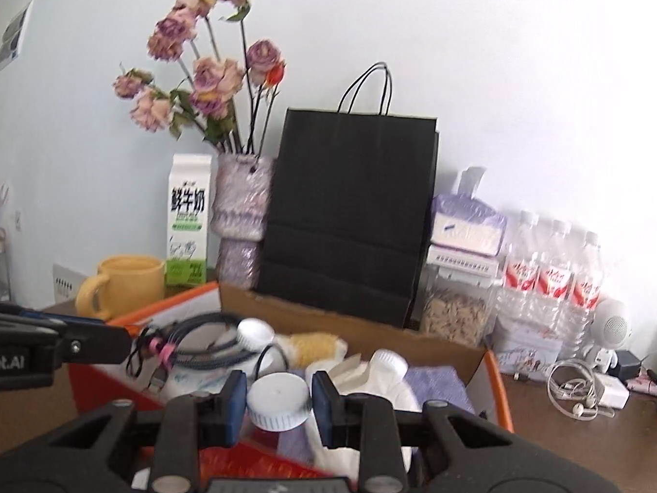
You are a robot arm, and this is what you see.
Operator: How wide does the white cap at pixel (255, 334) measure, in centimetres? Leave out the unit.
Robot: 2.9
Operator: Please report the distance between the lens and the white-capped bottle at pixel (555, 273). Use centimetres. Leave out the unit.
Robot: 44.5
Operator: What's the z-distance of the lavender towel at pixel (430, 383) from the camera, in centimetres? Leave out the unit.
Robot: 26.4
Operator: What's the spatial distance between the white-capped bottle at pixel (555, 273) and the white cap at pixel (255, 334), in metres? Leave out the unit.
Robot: 0.481
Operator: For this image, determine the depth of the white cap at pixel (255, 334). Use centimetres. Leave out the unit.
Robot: 29.1
